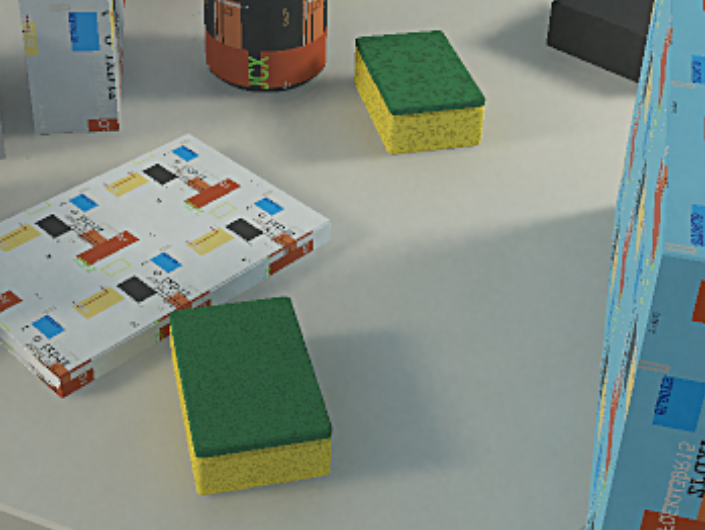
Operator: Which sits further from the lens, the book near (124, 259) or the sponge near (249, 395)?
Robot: The book
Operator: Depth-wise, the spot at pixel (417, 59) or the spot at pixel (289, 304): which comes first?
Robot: The spot at pixel (289, 304)
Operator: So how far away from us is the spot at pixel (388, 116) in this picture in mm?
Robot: 727 millimeters
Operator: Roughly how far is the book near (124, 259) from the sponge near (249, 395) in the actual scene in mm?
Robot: 135 millimeters
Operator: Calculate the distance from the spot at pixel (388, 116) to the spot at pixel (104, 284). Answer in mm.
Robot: 209 millimeters
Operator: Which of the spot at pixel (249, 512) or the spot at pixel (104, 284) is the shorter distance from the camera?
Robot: The spot at pixel (249, 512)
